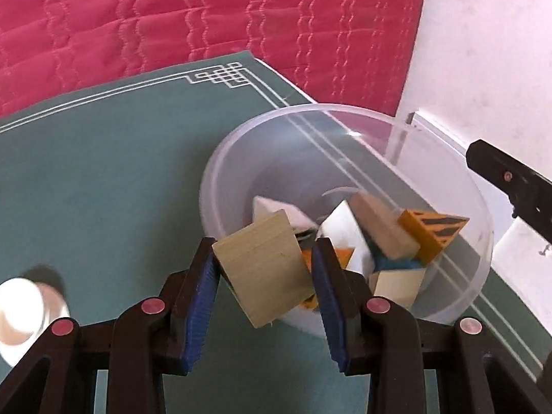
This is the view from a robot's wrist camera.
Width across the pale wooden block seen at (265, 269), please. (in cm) 2.9 cm
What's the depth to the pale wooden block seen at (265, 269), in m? 0.108 m
